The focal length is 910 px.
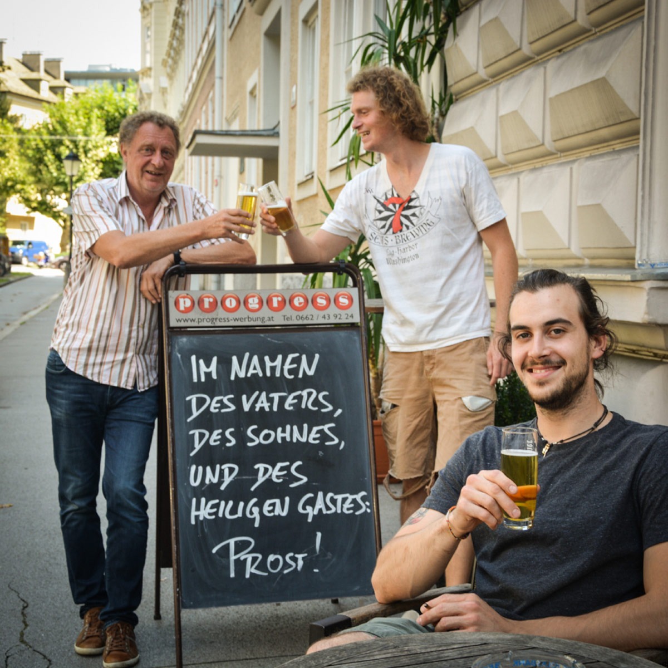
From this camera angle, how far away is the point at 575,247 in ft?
14.3

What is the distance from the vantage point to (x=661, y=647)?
75.7 inches

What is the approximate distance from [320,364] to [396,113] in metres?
1.02

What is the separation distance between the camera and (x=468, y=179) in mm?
3404

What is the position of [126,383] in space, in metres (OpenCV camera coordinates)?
(-0.80, 0.19, 3.50)

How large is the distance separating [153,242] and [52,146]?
5996 cm

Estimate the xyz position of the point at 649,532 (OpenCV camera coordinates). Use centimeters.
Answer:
(69, 44, 200)

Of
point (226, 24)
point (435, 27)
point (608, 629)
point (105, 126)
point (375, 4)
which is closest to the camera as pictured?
point (608, 629)

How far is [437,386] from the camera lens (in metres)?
3.54

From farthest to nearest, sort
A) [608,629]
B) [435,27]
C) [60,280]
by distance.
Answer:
[60,280]
[435,27]
[608,629]

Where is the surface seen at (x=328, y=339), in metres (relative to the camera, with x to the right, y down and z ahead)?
(-0.02, 0.02, 3.63)

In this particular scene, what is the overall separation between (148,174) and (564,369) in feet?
6.54

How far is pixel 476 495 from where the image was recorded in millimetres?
1888

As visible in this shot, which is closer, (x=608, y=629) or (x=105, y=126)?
(x=608, y=629)

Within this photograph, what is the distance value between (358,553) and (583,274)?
1.58 metres

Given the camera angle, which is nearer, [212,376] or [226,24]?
[212,376]

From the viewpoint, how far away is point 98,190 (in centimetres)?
353

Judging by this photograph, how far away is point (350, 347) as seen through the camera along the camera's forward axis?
12.0ft

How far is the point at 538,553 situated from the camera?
83.5 inches

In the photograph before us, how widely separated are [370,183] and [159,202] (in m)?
0.87

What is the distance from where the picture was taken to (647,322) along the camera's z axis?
11.9ft

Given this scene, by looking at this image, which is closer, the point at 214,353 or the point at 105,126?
the point at 214,353

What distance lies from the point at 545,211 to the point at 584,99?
0.63 metres
